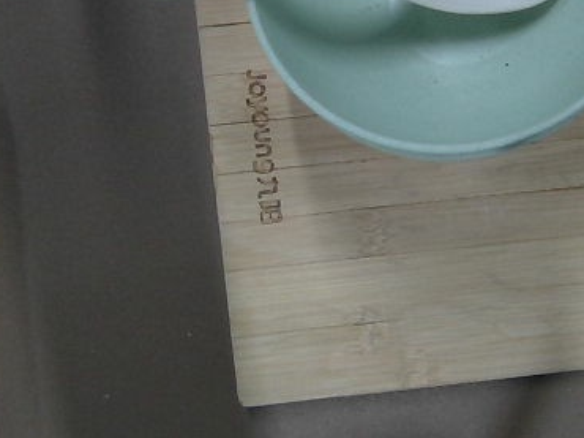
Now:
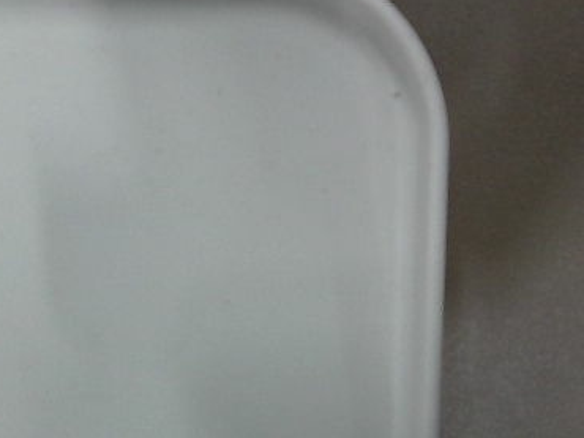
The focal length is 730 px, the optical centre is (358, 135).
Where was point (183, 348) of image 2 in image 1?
out of view
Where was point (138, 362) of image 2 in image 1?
out of view
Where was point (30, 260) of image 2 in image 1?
out of view
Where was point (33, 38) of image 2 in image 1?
out of view
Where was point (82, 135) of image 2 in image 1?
out of view
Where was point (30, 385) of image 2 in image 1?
out of view
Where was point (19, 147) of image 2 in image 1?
out of view
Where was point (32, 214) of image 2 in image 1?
out of view
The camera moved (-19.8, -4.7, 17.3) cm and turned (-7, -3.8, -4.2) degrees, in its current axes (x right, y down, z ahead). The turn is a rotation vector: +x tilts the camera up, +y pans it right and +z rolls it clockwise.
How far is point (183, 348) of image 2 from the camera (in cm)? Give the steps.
In image 1: out of view, so can't triangulate
Depth ≈ 17.8 cm
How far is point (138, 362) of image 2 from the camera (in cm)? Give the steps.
In image 1: out of view, so can't triangulate
Depth ≈ 17.8 cm
